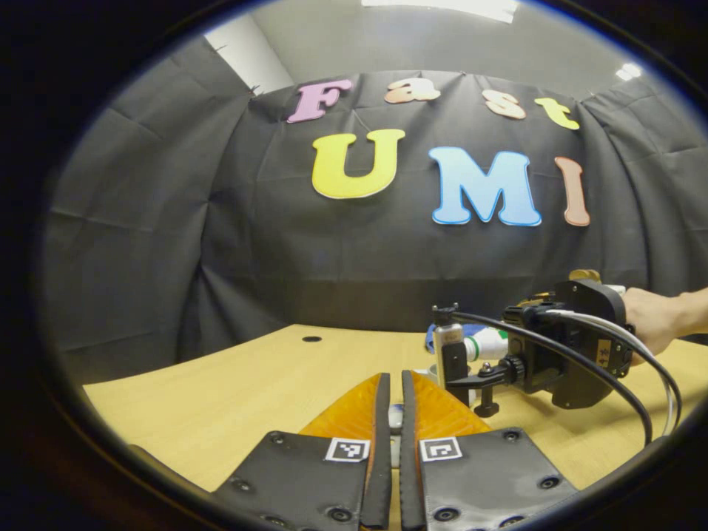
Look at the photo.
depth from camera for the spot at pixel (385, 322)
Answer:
Approx. 0.747 metres
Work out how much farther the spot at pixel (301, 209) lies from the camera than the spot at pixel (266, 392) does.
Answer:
Approx. 0.458 metres
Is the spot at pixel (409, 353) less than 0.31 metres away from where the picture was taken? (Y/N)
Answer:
N
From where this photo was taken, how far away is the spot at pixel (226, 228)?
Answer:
Approx. 0.832 metres
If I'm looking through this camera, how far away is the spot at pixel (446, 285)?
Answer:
Approx. 0.681 metres
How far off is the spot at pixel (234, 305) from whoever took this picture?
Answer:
Approx. 0.824 metres
